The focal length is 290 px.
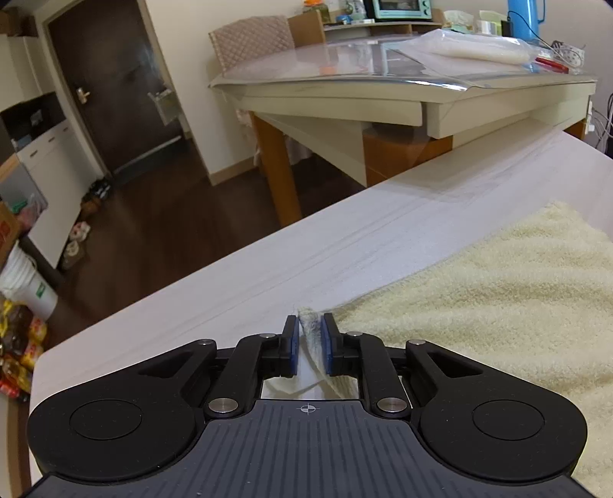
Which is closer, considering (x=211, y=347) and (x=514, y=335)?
(x=211, y=347)

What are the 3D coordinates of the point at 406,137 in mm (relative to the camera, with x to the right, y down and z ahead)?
(110, -127, 286)

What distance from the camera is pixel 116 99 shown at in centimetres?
217.1

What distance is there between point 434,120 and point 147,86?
3069mm

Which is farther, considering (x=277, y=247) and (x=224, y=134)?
(x=224, y=134)

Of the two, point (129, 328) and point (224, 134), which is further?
point (224, 134)

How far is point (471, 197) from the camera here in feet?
0.76

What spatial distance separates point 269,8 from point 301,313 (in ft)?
5.64

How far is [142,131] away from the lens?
2470mm

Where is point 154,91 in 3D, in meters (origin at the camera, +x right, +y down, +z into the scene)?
(-1.512, -1.608, 2.247)

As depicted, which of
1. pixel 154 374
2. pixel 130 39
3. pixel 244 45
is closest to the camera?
pixel 154 374

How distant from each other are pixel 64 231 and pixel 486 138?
2407 mm

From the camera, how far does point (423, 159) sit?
0.961ft

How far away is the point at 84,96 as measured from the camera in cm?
196.6

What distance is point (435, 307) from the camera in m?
0.17

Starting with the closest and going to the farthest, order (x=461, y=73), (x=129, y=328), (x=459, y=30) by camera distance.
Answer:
(x=129, y=328) < (x=461, y=73) < (x=459, y=30)

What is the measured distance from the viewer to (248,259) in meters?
0.23

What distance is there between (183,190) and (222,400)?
2.02 meters

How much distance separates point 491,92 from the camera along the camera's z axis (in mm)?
244

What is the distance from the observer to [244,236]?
1.33 meters

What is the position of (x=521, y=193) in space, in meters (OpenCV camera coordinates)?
(0.214, -0.059, 0.222)

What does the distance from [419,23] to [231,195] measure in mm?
1577

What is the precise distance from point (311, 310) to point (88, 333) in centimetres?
21.5
